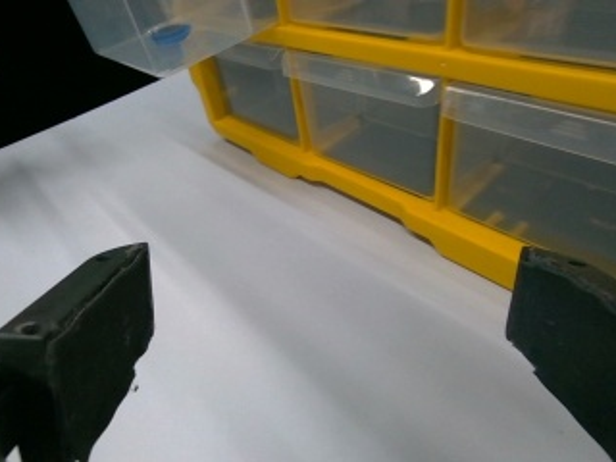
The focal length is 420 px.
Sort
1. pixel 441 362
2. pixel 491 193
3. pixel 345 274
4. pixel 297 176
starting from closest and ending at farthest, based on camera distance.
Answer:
pixel 441 362 → pixel 491 193 → pixel 345 274 → pixel 297 176

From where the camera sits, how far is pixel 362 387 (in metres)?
0.205

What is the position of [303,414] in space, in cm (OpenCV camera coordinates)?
(-0.3, 8.8, 19.9)

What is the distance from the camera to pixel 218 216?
0.329 metres

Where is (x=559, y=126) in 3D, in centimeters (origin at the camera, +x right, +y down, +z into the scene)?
(10.3, -4.3, 17.6)

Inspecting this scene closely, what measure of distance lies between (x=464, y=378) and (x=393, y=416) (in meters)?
0.039

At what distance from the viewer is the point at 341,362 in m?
0.217

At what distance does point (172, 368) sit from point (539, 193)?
8.39 inches

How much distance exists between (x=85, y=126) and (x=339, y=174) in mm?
379

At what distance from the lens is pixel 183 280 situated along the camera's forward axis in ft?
0.922

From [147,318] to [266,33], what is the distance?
0.808ft

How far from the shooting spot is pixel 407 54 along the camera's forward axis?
0.213 meters

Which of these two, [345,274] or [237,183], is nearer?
[345,274]

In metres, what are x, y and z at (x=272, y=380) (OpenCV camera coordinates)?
(-0.019, 0.077, 0.215)

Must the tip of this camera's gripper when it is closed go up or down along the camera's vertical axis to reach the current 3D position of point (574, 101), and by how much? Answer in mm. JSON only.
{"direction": "up", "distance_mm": 58}

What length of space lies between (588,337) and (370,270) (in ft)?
0.610

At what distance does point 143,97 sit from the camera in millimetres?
562

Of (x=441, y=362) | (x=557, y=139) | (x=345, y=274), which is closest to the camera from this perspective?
(x=557, y=139)

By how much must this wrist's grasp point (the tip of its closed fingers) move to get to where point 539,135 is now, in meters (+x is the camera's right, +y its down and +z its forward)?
(0.095, -0.047, 0.070)

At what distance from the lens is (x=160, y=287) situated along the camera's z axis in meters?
0.279

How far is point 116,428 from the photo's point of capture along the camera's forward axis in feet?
0.681

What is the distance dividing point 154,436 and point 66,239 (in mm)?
205

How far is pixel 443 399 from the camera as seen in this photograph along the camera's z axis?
196mm

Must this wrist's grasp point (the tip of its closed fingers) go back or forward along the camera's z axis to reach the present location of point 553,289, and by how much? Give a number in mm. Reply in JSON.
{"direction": "back", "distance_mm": 29}

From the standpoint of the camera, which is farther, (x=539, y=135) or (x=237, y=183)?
(x=237, y=183)

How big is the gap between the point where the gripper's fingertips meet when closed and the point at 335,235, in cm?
17.9
